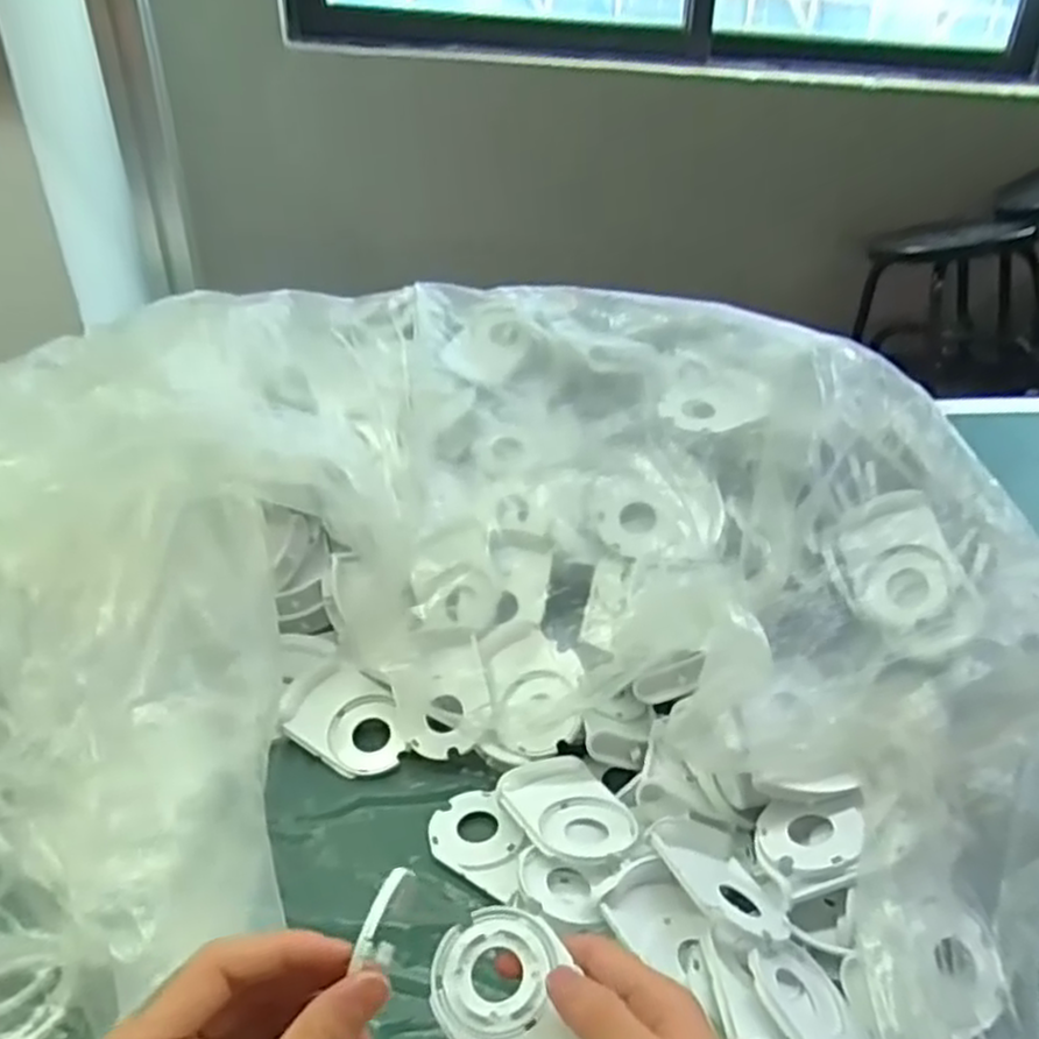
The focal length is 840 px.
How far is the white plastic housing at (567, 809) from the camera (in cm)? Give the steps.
Opposite edges: (521, 765), (611, 857)
Physical span ≈ 7.0 cm
Span in the image = √((611 − 521)² + (857 − 765)²) = 129 px
Distance = focal length × physical span / span in the image = 840 × 7.0 / 129 = 45.6 cm
